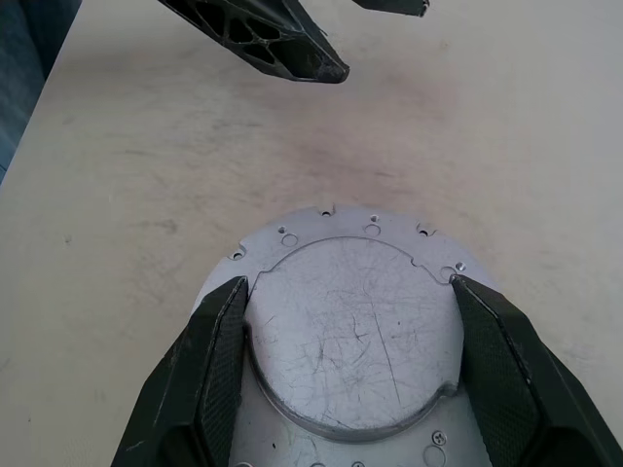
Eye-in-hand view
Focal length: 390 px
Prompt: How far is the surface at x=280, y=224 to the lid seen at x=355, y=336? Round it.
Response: 4 cm

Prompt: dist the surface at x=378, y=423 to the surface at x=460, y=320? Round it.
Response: 3 cm

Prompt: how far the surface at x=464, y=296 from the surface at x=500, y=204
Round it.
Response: 8 cm

